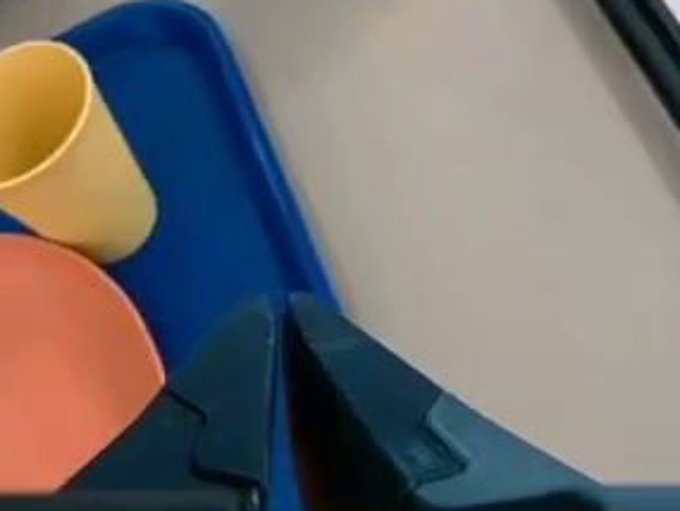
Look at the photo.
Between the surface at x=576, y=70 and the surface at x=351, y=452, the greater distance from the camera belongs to the surface at x=576, y=70.
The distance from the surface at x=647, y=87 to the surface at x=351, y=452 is 0.400 m.
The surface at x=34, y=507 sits 0.034 m from the camera.
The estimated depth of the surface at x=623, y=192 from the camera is 0.405 m.
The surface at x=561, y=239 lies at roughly 0.400 m from the camera.
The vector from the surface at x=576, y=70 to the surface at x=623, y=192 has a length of 0.078 m.
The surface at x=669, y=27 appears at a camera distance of 0.422 m.
